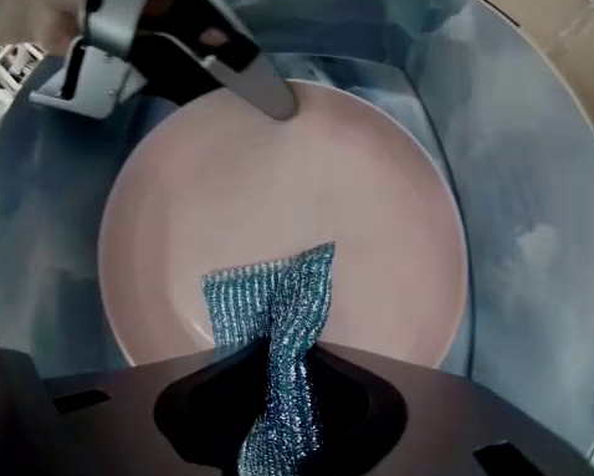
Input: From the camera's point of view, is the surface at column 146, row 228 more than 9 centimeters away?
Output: Yes
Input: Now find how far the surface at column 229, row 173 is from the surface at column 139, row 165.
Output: 7.5 centimeters
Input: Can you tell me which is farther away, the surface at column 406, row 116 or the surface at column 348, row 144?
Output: The surface at column 406, row 116
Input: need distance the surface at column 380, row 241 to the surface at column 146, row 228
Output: 18.8 centimeters
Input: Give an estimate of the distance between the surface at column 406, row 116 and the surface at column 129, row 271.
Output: 29.9 centimeters
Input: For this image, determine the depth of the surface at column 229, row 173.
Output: 14.1 centimeters
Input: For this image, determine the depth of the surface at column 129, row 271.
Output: 12.1 centimeters
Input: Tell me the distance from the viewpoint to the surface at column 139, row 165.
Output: 12.0 centimeters
